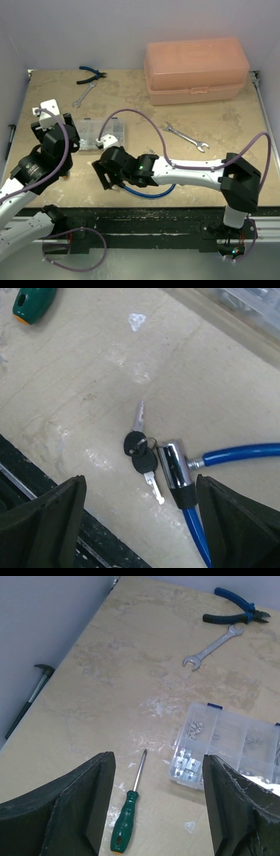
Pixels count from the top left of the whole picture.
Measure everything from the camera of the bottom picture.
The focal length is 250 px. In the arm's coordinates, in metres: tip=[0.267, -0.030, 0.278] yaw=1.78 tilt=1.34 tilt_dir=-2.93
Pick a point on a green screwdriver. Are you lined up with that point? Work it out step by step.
Green screwdriver: pixel (124, 821)
Going straight down, the gripper lands at: (161, 817)
Offset right in the picture: about -0.052 m
Offset up in the picture: about -0.008 m
Picture right, in the arm's axes = (cos(yaw), sin(yaw)) = (cos(1.78), sin(1.78)) = (-0.208, 0.978)
Picture up, in the arm's axes = (-sin(yaw), cos(yaw)) = (-0.978, -0.208)
Move = offset right * picture right + offset up * picture up = -0.052 * (-0.208, 0.978) + (-0.008) * (-0.978, -0.208) = (0.019, -0.049) m
Goal = tip + move = (0.267, -0.030) + (0.019, -0.049) = (0.286, -0.079) m
Length of the move = sqrt(0.019^2 + (-0.049)^2) = 0.053 m
Lined up (within 0.02 m)? 0.053 >= 0.02, so no
